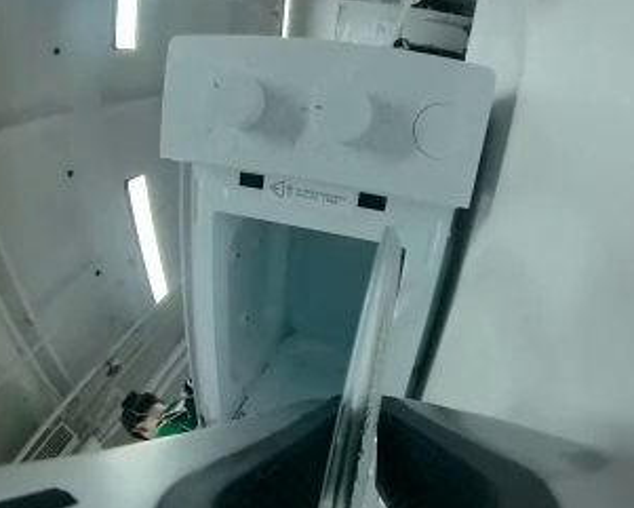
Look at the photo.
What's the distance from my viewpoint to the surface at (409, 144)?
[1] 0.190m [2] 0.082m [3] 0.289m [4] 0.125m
[1]

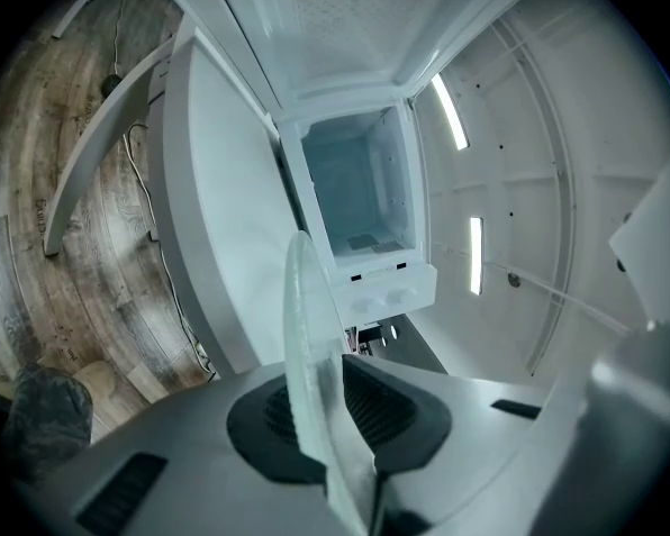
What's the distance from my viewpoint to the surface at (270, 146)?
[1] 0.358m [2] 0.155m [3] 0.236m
[3]

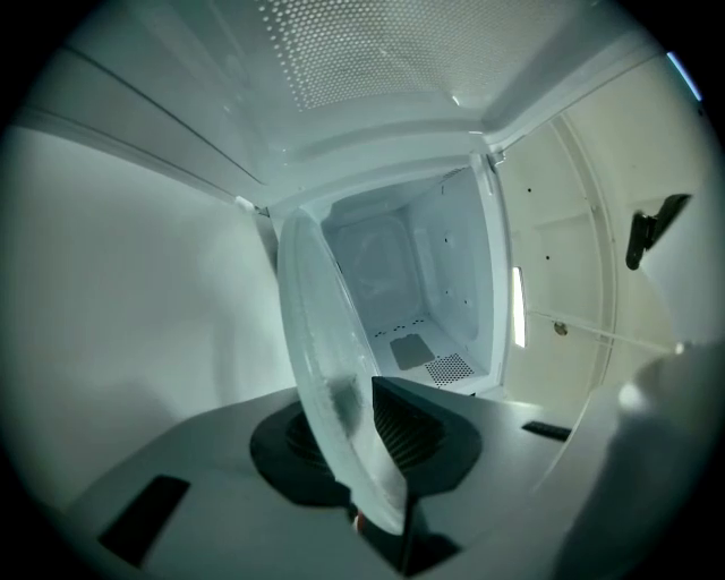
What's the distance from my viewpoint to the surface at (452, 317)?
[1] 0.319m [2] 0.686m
[1]

